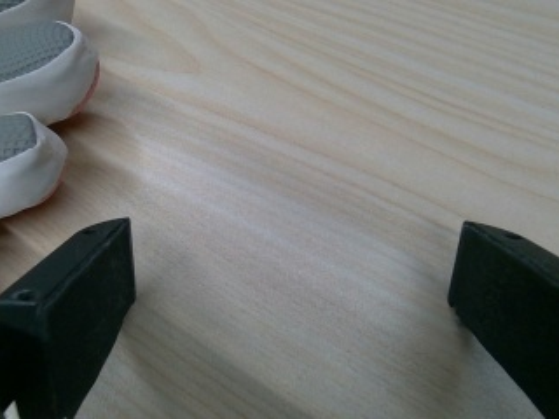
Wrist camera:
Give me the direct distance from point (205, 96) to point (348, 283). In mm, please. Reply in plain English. Just about 81mm.
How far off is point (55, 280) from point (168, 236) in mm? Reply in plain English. 49mm
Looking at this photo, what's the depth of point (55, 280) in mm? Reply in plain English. It's 59mm away.
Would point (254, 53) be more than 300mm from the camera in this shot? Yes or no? no
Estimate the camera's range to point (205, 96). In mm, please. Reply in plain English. Around 134mm.
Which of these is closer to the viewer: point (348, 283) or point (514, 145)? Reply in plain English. Point (348, 283) is closest.
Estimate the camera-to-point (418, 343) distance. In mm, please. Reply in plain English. 99mm.
